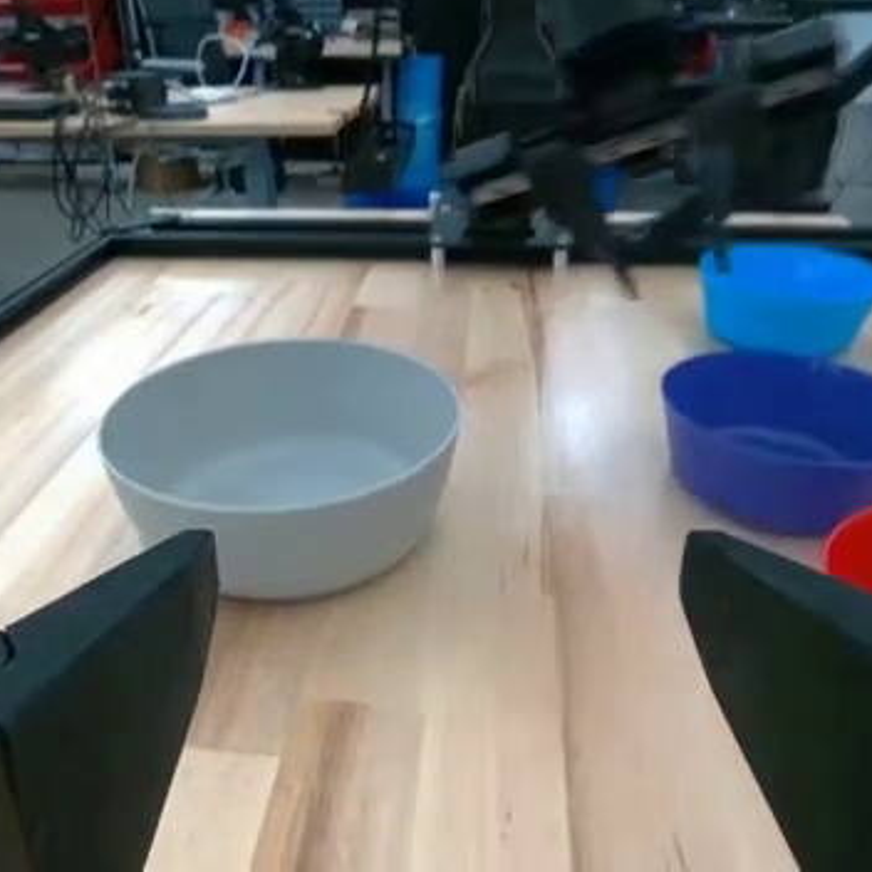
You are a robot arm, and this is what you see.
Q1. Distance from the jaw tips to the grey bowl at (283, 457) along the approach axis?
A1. 30.1 cm

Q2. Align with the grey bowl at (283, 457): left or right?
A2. left

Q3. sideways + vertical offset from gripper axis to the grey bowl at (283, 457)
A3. left 6.4 cm, down 10.3 cm

